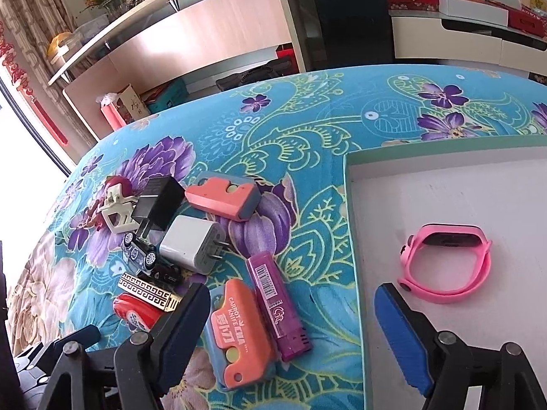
If the camera were centred on the pink watch and should pan to centre the purple lighter, which pan direction would be an error, right or left?
right
Which would a vertical shutter slit moving right-to-left across the frame expose last, the purple lighter or the pink watch?
the purple lighter
Discarding the one that sits higher in the picture, which of the pink watch or the purple lighter is kept?
the purple lighter
Reading the image from its top edge downward, does the pink watch come before the purple lighter?
yes
